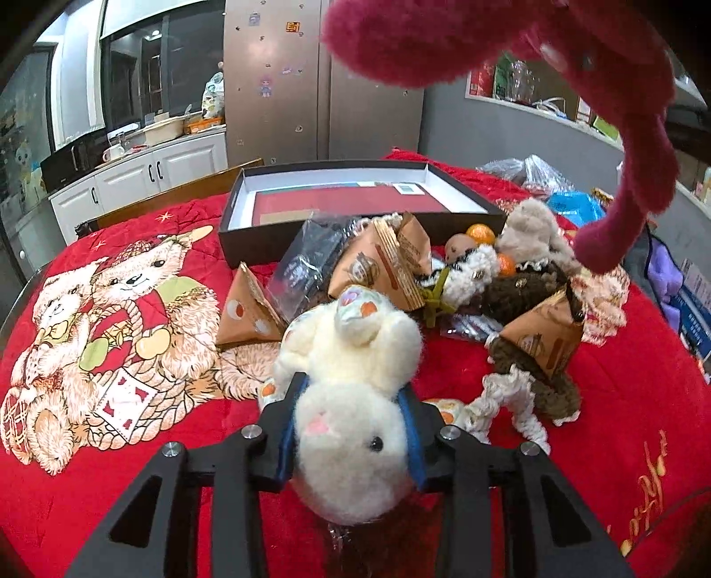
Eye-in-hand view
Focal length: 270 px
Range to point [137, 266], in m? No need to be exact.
The range from the camera to point [137, 266] is 0.24m.
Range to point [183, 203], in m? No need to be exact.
The range from the camera to point [183, 203] is 0.36m.
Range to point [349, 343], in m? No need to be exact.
The range from the camera to point [349, 343] is 0.11m.
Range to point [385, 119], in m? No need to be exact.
The range from the camera to point [385, 119] is 1.03m.
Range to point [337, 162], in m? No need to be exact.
The range from the camera to point [337, 162] is 0.39m.
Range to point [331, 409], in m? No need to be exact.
The range from the camera to point [331, 409] is 0.09m.
